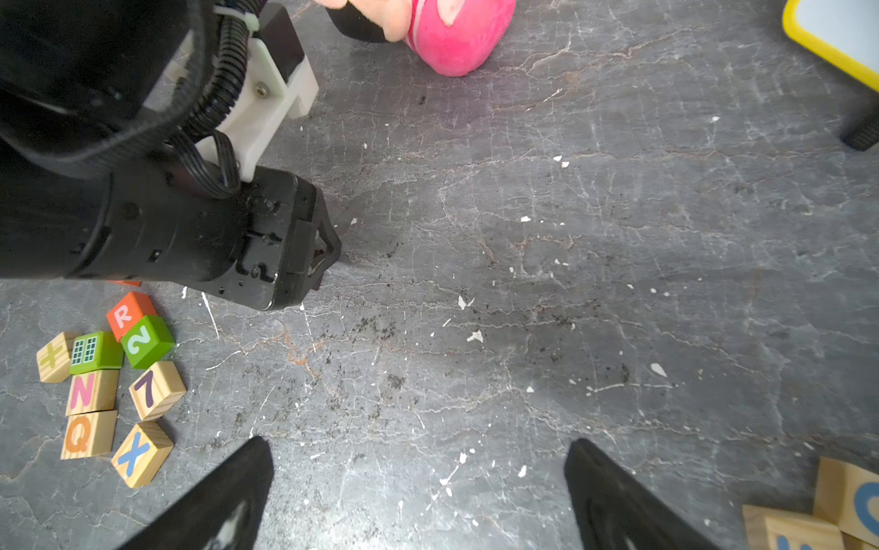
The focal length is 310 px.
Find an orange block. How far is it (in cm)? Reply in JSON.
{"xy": [135, 306], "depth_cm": 26.1}
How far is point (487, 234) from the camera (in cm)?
23.4
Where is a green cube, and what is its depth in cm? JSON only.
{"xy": [148, 340], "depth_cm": 24.9}
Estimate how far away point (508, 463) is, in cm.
19.2
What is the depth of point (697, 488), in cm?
17.1
